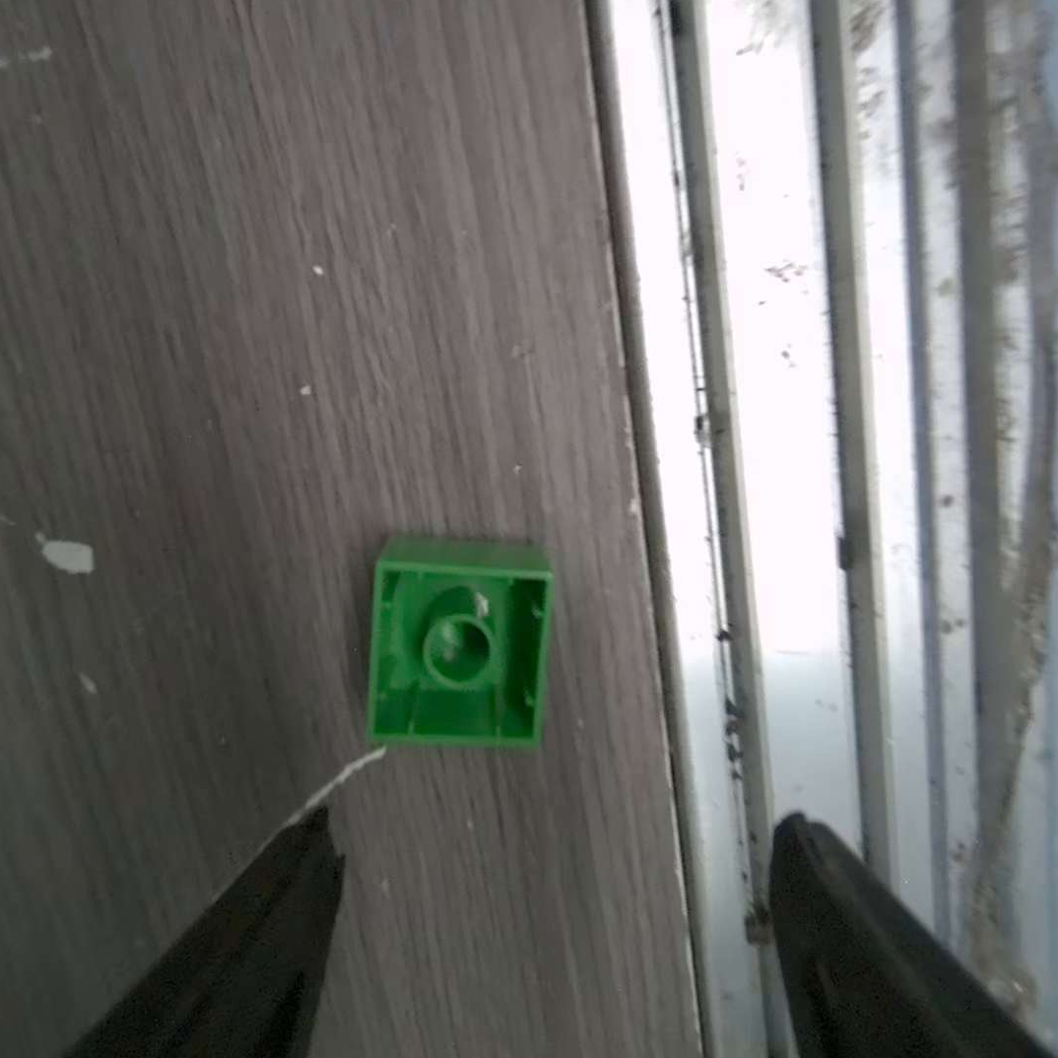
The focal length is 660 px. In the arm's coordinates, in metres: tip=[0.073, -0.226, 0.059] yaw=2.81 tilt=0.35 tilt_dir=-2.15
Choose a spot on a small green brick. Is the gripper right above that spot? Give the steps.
Small green brick: at (460, 597)
Spot straight below the gripper: (527, 762)
Offset right in the image ≈ -0.011 m
Offset up in the image ≈ 0.029 m
Image right, in the arm's axes = (cos(yaw), sin(yaw)) = (cos(2.81), sin(2.81)) = (-0.946, 0.326)
Image up, in the arm's axes = (-sin(yaw), cos(yaw)) = (-0.326, -0.946)
Move = offset right * image right + offset up * image up = -0.011 * (-0.946, 0.326) + 0.029 * (-0.326, -0.946) = (0.001, -0.031) m
Target = tip + move = (0.073, -0.226) + (0.001, -0.031) = (0.074, -0.257) m
Length of the move = sqrt(0.001^2 + (-0.031)^2) = 0.031 m
Lined up (within 0.02 m)? 0.031 >= 0.02, so no
